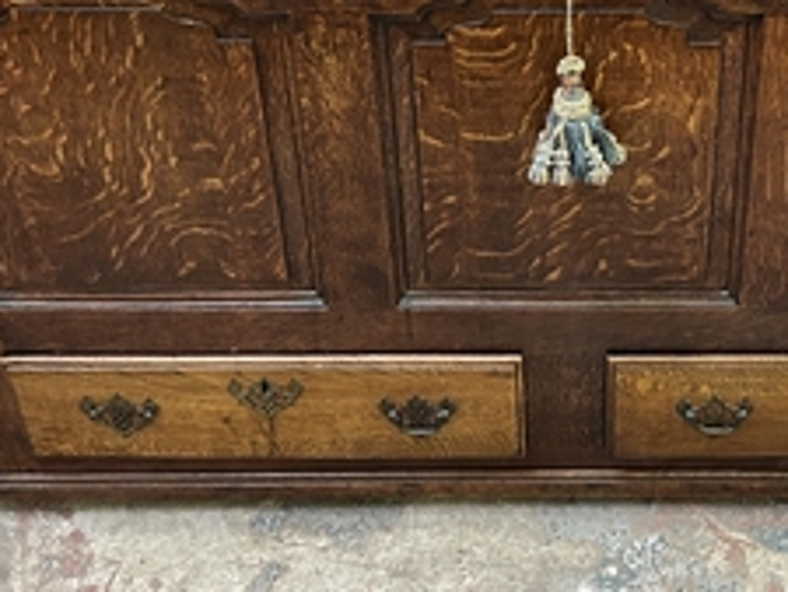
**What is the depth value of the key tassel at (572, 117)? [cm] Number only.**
154.4

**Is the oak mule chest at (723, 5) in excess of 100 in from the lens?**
no

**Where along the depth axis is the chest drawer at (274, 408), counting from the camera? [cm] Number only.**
181.3

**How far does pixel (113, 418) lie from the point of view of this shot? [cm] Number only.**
182.1

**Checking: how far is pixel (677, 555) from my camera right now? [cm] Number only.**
184.0

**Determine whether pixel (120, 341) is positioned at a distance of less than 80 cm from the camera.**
no

